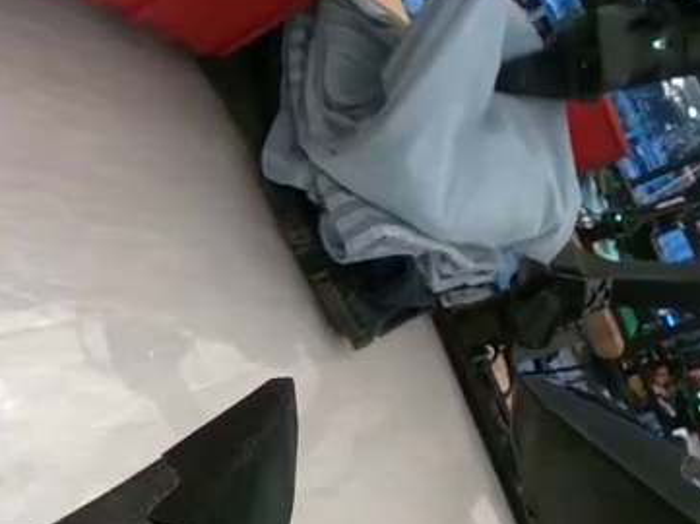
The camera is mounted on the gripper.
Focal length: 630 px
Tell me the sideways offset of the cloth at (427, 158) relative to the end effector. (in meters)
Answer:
right by 0.045
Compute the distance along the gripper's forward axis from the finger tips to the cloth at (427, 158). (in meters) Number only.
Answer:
0.335
